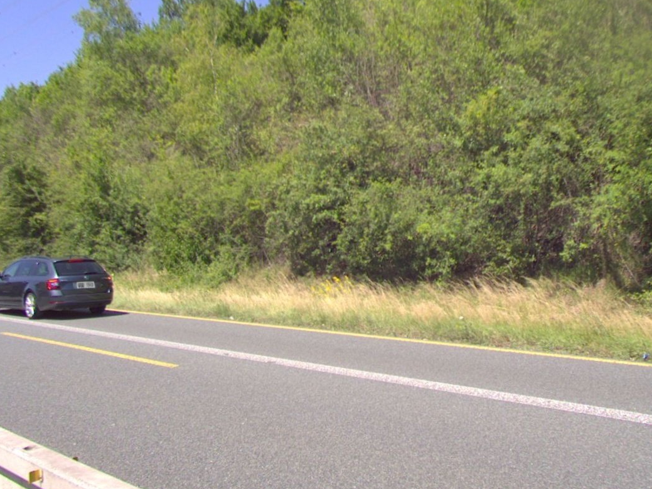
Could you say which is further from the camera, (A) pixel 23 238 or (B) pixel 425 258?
(A) pixel 23 238

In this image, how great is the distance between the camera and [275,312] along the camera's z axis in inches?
565

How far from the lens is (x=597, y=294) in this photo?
1193cm

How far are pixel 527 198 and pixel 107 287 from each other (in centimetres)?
897

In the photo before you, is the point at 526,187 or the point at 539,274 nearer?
the point at 526,187

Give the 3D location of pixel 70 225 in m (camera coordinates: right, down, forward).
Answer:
(-10.69, -0.79, 26.92)

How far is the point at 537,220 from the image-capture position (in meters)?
13.7

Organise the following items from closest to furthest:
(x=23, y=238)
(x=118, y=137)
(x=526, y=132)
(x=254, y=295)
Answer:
(x=526, y=132), (x=254, y=295), (x=23, y=238), (x=118, y=137)

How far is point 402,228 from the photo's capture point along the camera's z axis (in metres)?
14.8

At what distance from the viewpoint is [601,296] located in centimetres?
1180

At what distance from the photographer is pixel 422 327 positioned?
1110cm

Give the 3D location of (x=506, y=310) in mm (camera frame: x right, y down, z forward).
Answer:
(3265, 1153, 11156)

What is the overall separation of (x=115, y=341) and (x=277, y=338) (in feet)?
9.40

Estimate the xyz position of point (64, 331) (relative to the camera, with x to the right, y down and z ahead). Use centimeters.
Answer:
(-521, 170, 1285)

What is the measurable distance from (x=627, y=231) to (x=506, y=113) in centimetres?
380

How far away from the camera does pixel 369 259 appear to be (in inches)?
638

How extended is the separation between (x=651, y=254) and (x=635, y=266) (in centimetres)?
69

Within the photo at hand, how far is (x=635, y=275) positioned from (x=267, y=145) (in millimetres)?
15065

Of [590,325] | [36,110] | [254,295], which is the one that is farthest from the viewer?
[36,110]

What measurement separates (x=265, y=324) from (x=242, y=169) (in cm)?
936

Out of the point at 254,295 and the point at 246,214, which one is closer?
the point at 254,295

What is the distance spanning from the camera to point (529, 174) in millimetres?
12419

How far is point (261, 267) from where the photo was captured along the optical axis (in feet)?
64.1
